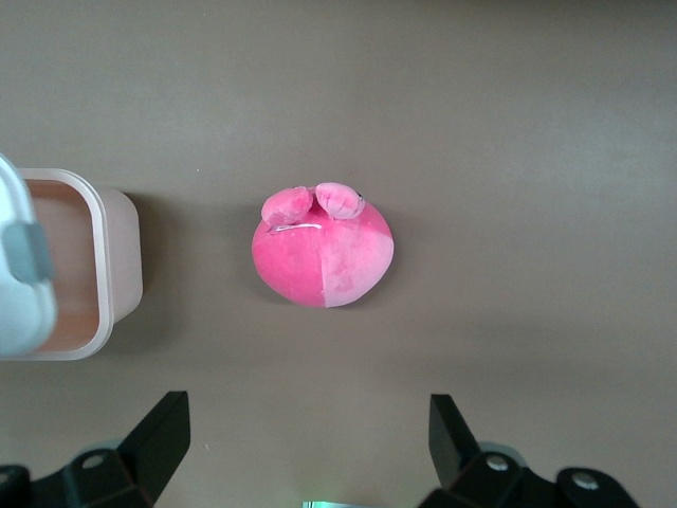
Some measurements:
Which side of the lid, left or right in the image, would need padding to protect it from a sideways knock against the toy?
Right
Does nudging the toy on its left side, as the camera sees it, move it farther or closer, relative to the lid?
Farther
